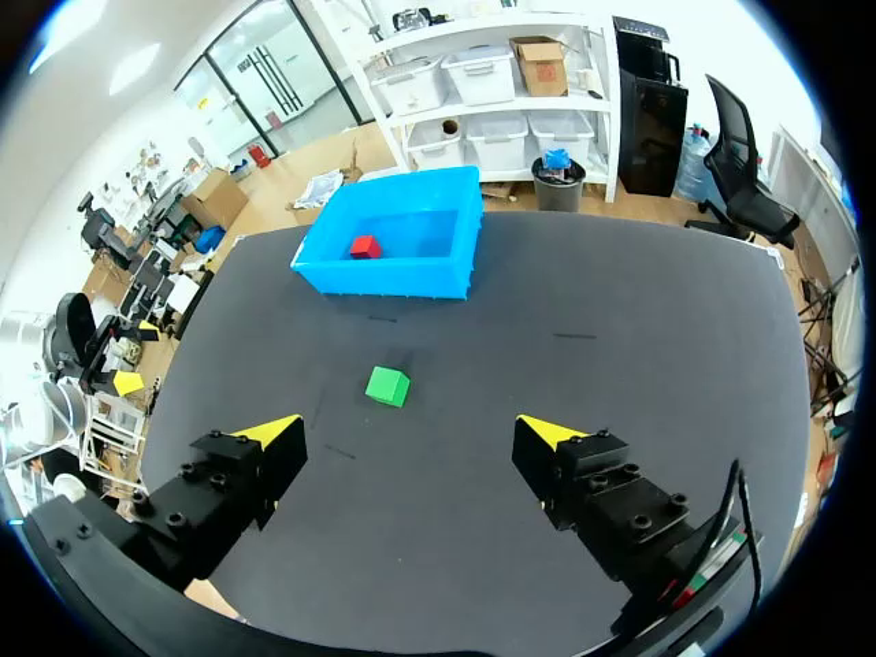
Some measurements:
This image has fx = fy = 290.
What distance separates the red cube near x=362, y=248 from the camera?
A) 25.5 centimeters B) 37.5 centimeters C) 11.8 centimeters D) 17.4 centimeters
B)
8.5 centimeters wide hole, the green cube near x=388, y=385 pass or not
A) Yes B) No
A)
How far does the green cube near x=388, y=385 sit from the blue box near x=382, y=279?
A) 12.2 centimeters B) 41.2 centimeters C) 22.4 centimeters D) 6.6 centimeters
A)
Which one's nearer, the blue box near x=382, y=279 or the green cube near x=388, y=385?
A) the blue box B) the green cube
B)
